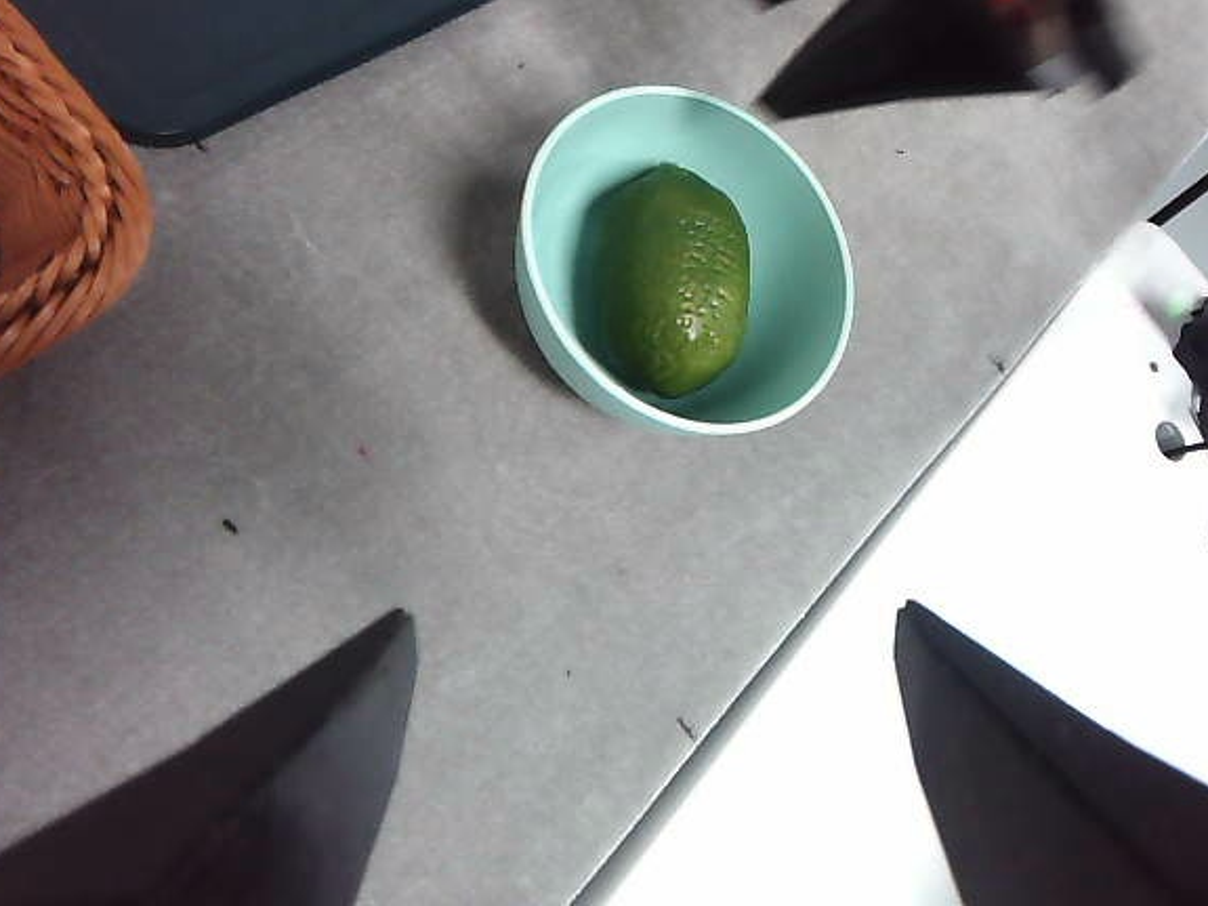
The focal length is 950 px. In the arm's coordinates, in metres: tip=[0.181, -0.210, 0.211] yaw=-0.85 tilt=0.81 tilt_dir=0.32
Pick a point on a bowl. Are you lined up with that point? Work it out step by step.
Bowl: pixel (622, 133)
Where the gripper would land if lowered straight down: (422, 716)
Gap right in the picture ~ 0.044 m
Gap up in the picture ~ 0.193 m
Picture right, in the arm's axes = (cos(yaw), sin(yaw)) = (cos(-0.85), sin(-0.85)) = (0.660, -0.751)
Picture up, in the arm's axes = (-sin(yaw), cos(yaw)) = (0.751, 0.660)
Move = gap right * picture right + gap up * picture up = 0.044 * (0.660, -0.751) + 0.193 * (0.751, 0.660) = (0.174, 0.094) m
New position = tip + move = (0.181, -0.210) + (0.174, 0.094) = (0.355, -0.116) m
Distance to move = sqrt(0.174**2 + 0.094**2) = 0.198 m
Lined up (within 0.02 m)? 0.198 >= 0.02, so no
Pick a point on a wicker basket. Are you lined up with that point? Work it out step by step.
Wicker basket: pixel (61, 211)
Where the gripper would land if lowered straight down: (422, 716)
Gap right in the picture ~ -0.108 m
Gap up in the picture ~ 0.112 m
Picture right, in the arm's axes = (cos(yaw), sin(yaw)) = (cos(-0.85), sin(-0.85)) = (0.660, -0.751)
Picture up, in the arm's axes = (-sin(yaw), cos(yaw)) = (0.751, 0.660)
Move = gap right * picture right + gap up * picture up = -0.108 * (0.660, -0.751) + 0.112 * (0.751, 0.660) = (0.013, 0.155) m
New position = tip + move = (0.181, -0.210) + (0.013, 0.155) = (0.194, -0.055) m
Distance to move = sqrt(0.013**2 + 0.155**2) = 0.156 m
Lined up (within 0.02 m)? 0.156 >= 0.02, so no
